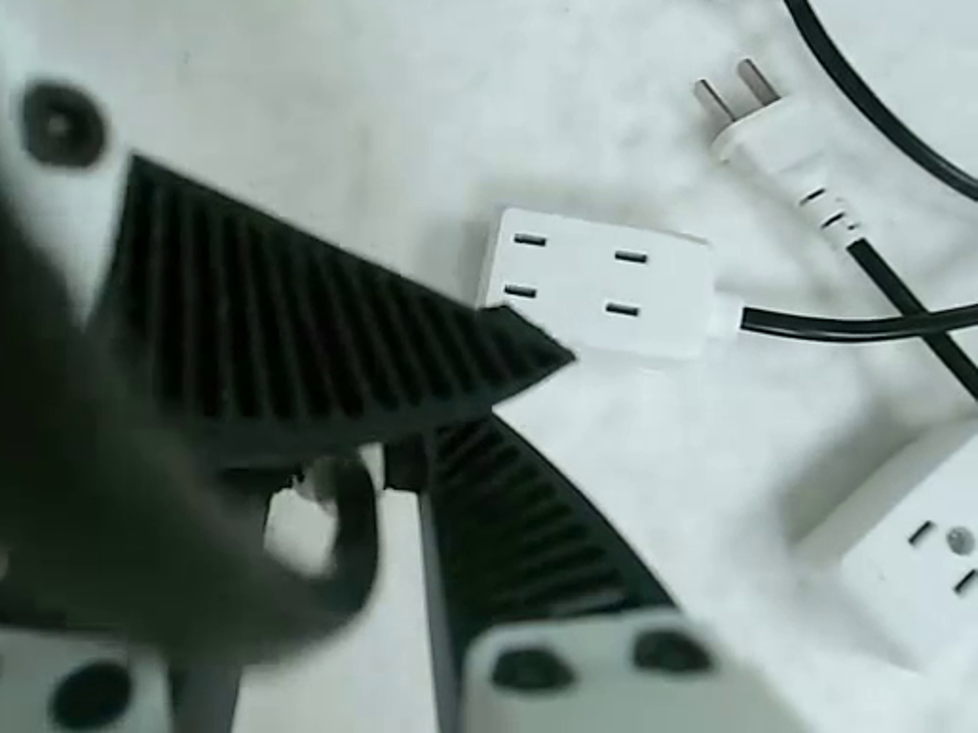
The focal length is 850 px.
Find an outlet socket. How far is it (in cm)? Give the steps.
Pixel: (599, 289)
Opposite edges: (484, 270), (712, 308)
Size in the image = √((712 - 484)² + (308 - 270)²) = 231 px
Physical size ≈ 4.9 cm
Depth = focal length × physical size / size in the image = 850 × 4.9 / 231 = 18.0 cm
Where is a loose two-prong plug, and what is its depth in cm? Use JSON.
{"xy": [762, 128], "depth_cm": 20.5}
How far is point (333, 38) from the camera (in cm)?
22.6
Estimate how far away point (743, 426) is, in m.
0.197
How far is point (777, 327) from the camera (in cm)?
18.8
